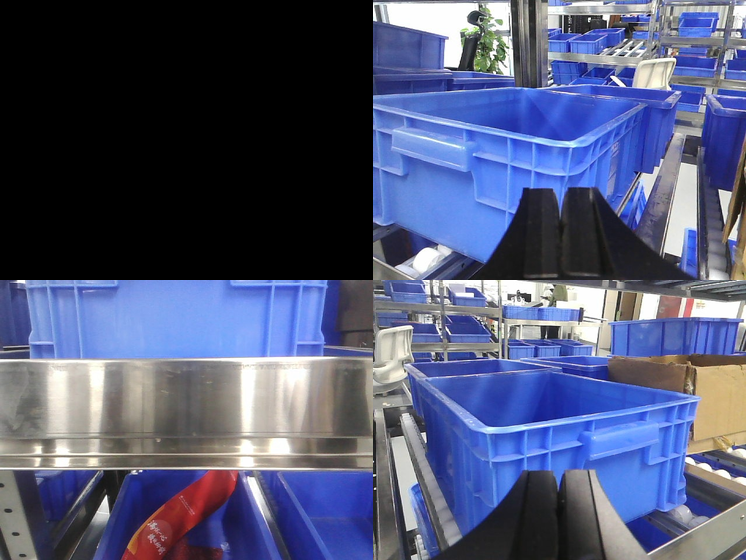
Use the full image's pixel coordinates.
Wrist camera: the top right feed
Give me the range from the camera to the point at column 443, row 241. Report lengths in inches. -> 13.6
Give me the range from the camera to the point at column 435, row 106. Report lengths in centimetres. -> 47.5
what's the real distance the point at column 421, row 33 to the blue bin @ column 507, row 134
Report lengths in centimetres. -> 108.1
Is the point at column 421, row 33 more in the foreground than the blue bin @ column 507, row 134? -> no
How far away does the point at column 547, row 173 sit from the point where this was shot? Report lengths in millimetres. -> 259
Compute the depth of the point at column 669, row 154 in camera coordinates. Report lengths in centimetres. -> 78.2
